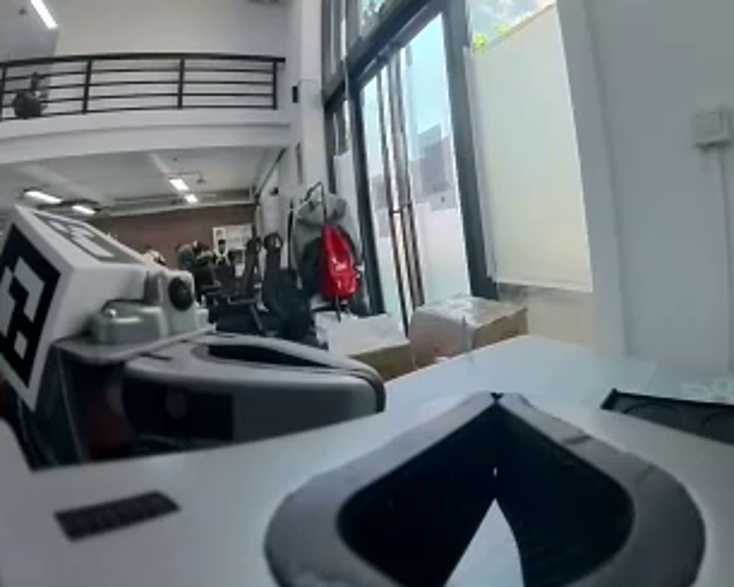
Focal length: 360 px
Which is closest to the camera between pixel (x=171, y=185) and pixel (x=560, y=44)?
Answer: pixel (x=560, y=44)
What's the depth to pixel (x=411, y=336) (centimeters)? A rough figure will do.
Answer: 171 centimeters
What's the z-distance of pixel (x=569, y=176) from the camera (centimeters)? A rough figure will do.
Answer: 125 centimeters
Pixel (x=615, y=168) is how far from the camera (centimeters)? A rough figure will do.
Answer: 74 centimeters
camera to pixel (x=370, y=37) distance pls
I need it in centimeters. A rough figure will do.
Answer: 254 centimeters
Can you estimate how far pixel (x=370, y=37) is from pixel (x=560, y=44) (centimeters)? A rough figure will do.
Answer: 192 centimeters
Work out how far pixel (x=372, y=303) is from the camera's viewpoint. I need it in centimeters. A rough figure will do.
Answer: 361 centimeters
